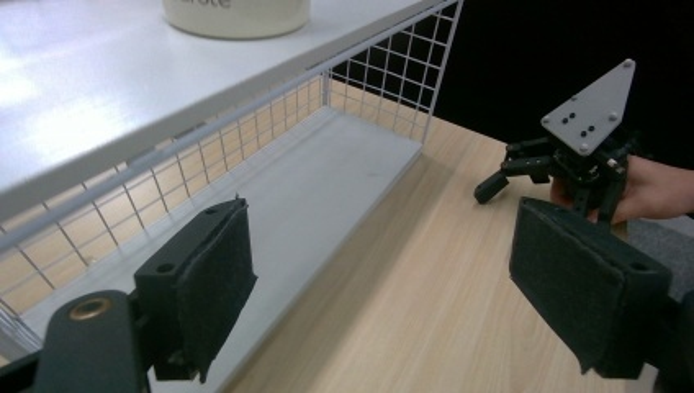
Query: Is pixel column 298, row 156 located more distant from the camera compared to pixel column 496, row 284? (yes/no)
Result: yes
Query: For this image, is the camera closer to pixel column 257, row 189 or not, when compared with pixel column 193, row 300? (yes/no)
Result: no
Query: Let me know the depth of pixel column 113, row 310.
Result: ~6.0 cm
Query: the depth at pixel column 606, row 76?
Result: ~29.6 cm
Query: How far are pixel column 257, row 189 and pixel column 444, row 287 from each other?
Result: ~20.8 cm
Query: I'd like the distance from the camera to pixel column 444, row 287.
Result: ~31.8 cm
